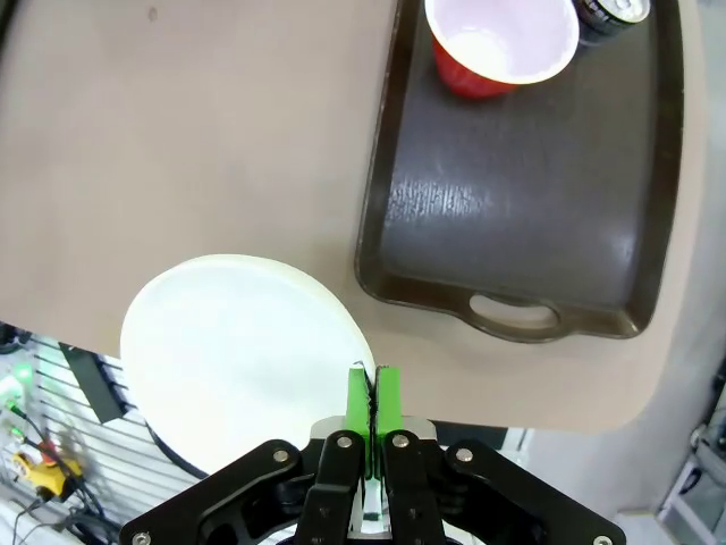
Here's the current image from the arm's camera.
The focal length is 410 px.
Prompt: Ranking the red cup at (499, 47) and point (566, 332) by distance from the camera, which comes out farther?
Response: It would be point (566, 332).

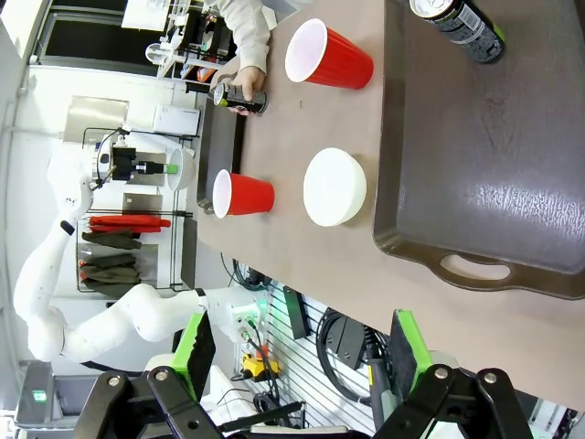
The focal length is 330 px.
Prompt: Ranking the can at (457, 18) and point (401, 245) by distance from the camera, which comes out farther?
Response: It would be point (401, 245).

